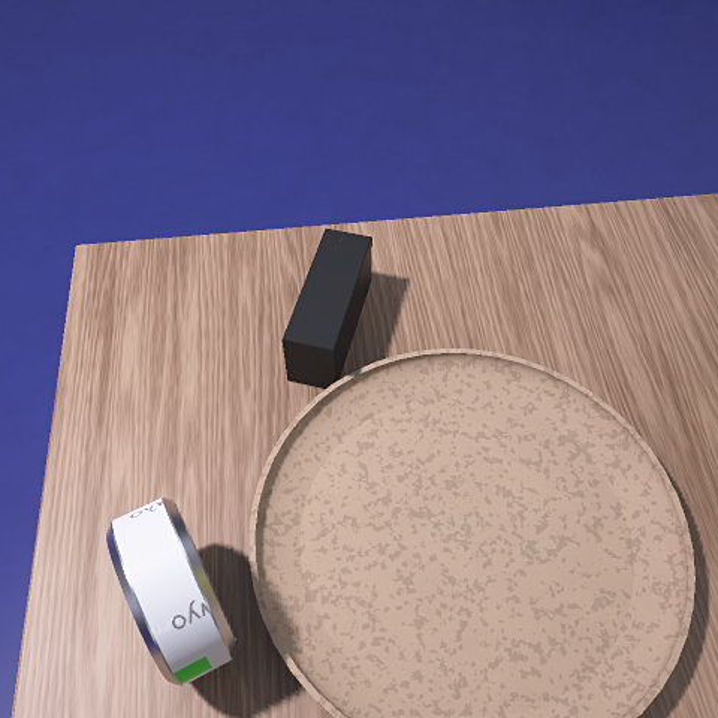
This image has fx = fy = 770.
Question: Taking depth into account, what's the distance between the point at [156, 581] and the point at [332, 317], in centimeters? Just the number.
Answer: 19

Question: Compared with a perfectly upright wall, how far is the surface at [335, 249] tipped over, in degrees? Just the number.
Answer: 90

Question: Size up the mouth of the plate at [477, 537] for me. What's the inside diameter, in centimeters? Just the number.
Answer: 23

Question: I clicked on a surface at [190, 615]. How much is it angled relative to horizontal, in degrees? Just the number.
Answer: 40

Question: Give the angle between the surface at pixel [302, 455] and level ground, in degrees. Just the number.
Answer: 20

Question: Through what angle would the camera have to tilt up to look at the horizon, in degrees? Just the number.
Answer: 56

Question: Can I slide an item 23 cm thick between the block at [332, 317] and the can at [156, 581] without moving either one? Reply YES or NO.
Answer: NO

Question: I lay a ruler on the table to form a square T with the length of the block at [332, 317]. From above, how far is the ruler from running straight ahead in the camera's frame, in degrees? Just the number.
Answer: 75

